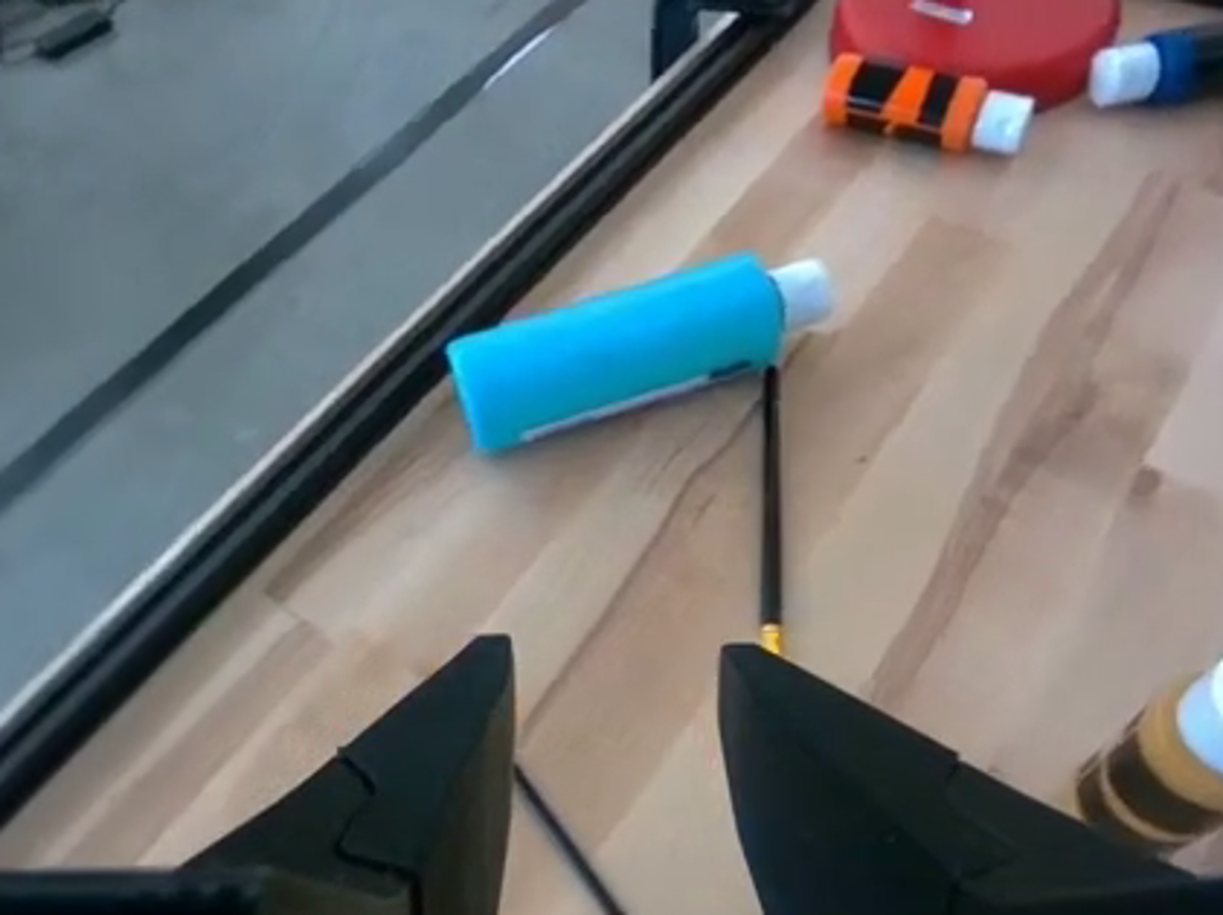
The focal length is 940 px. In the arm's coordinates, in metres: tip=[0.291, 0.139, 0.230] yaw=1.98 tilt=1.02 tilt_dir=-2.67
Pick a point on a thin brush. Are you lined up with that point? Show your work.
Thin brush: pixel (771, 521)
Going straight down, the gripper lands: below the picture
Offset right in the picture ≈ 0.064 m
Offset up in the picture ≈ 0.175 m
Picture right, in the arm's axes = (cos(yaw), sin(yaw)) = (cos(1.98), sin(1.98)) = (-0.398, 0.917)
Picture up, in the arm's axes = (-sin(yaw), cos(yaw)) = (-0.917, -0.398)
Move = offset right × picture right + offset up × picture up = 0.064 × (-0.398, 0.917) + 0.175 × (-0.917, -0.398) = (-0.186, -0.011) m
New position = tip + move = (0.291, 0.139) + (-0.186, -0.011) = (0.105, 0.128) m
Distance to move = √((-0.186)² + (-0.011)²) = 0.186 m
Lined up (within 0.02 m)? 0.186 ≥ 0.02, so no
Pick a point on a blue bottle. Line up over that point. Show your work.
Blue bottle: pixel (626, 352)
Going straight down, the gripper lands: below the picture
Offset right in the picture ≈ 0.012 m
Offset up in the picture ≈ 0.236 m
Picture right, in the arm's axes = (cos(yaw), sin(yaw)) = (cos(1.98), sin(1.98)) = (-0.398, 0.917)
Picture up, in the arm's axes = (-sin(yaw), cos(yaw)) = (-0.917, -0.398)
Move = offset right × picture right + offset up × picture up = 0.012 × (-0.398, 0.917) + 0.236 × (-0.917, -0.398) = (-0.221, -0.083) m
New position = tip + move = (0.291, 0.139) + (-0.221, -0.083) = (0.070, 0.056) m
Distance to move = √((-0.221)² + (-0.083)²) = 0.236 m
Lined up to begin with (within 0.02 m)? 0.236 ≥ 0.02, so no
